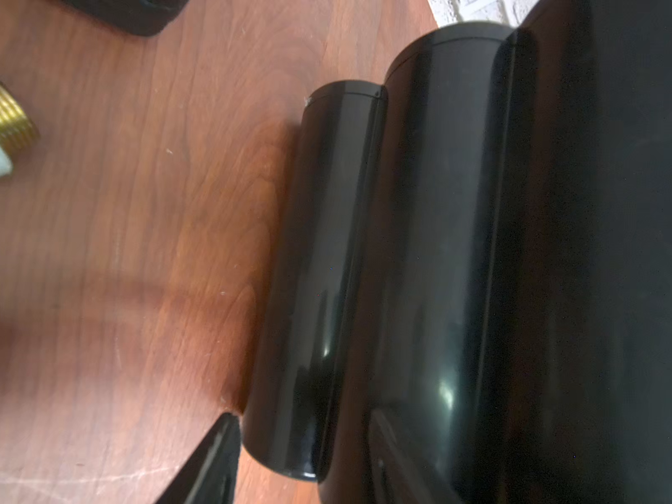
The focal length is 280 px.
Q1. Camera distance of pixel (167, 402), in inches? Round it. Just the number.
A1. 5

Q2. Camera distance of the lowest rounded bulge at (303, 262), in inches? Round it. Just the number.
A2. 5

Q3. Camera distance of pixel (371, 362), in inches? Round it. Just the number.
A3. 4

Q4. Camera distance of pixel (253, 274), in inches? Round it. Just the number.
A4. 7

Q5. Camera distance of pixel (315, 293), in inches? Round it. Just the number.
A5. 5

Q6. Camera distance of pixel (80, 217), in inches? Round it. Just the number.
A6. 4

